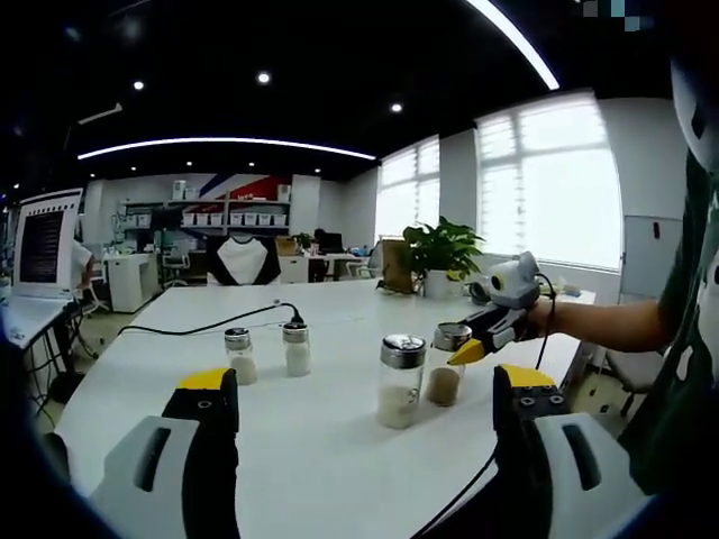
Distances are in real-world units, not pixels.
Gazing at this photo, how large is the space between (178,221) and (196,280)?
152.5 centimetres

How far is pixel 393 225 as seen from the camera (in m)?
4.099

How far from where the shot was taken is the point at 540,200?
1.829 m

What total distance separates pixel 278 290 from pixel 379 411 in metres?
0.894

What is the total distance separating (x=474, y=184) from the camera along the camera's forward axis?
98.85 inches

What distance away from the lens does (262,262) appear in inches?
51.72

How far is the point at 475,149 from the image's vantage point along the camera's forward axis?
95.39 inches

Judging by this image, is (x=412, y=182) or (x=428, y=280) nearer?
(x=428, y=280)

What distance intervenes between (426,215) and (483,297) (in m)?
2.720

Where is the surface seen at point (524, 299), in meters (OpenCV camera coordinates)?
(0.224, 0.046, 0.281)

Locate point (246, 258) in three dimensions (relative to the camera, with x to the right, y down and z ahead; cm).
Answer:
(-70.8, -4.6, 125.5)

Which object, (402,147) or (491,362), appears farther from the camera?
(402,147)

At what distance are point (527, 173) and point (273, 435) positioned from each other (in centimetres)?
275.1

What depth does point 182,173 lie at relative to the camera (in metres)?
3.874

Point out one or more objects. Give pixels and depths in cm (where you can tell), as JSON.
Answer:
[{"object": "black cable", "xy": [202, 327]}, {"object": "potted plant", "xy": [444, 249], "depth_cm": 95.3}, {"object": "monitor", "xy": [45, 240]}]

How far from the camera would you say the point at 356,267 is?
3.026 meters

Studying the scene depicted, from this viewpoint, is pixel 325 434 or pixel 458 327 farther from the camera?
pixel 458 327

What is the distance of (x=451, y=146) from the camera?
276.8cm
